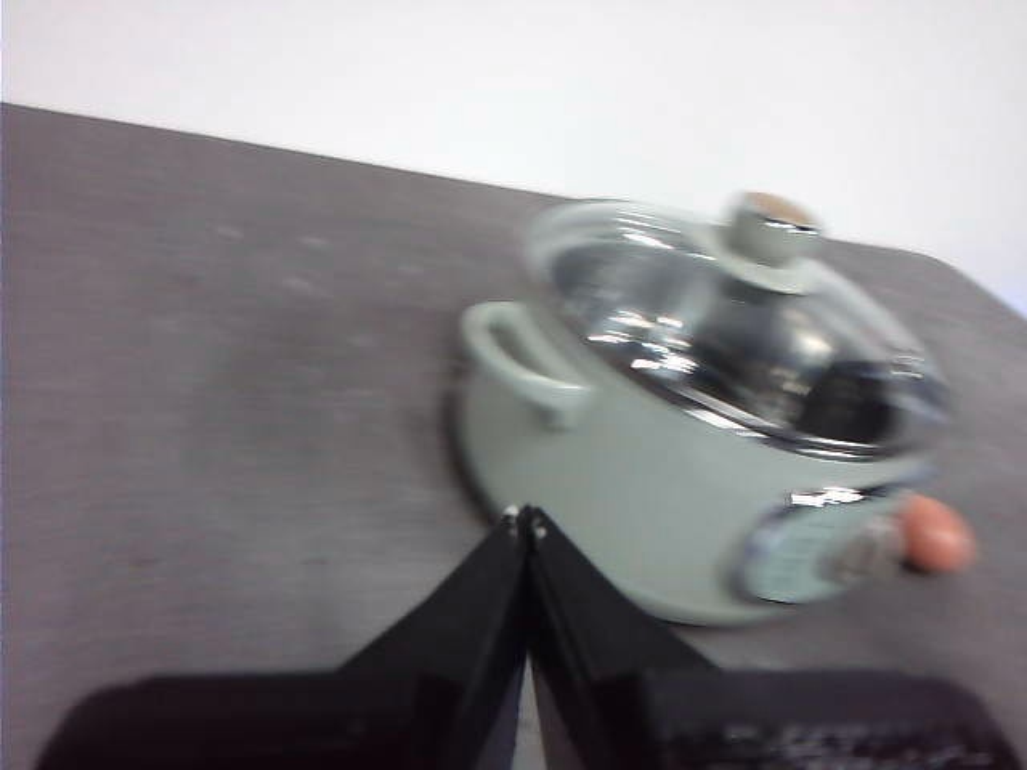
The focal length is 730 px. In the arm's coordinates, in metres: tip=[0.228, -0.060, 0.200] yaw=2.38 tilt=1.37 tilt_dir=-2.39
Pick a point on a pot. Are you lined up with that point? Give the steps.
Pot: pixel (642, 483)
Where the gripper would land, going straight down: below the image
Error right in the image ≈ 0.082 m
Error up in the image ≈ 0.152 m
Image right, in the arm's axes = (cos(yaw), sin(yaw)) = (cos(2.38), sin(2.38)) = (-0.724, 0.690)
Image up, in the arm's axes = (-sin(yaw), cos(yaw)) = (-0.690, -0.724)
Move = error right × image right + error up × image up = 0.082 × (-0.724, 0.690) + 0.152 × (-0.690, -0.724) = (-0.164, -0.053) m
Goal = tip + move = (0.228, -0.060) + (-0.164, -0.053) = (0.064, -0.113) m
Length of the move = √((-0.164)² + (-0.053)²) = 0.172 m
Lined up (within 0.02 m)? 0.172 ≥ 0.02, so no
